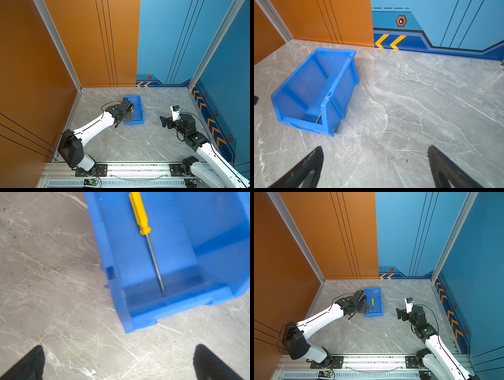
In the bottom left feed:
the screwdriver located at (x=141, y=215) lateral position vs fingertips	35 mm to the right
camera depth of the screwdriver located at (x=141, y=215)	249 mm
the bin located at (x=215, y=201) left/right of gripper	right
